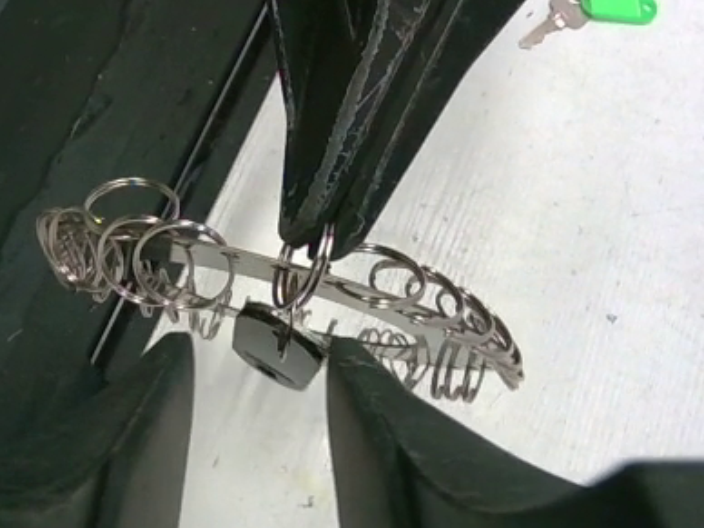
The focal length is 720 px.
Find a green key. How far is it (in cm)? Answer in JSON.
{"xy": [605, 4], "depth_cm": 42.3}
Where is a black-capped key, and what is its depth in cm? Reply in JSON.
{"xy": [298, 349], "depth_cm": 15.2}
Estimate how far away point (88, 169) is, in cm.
38.8
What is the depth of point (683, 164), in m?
0.41
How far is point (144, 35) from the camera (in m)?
0.41
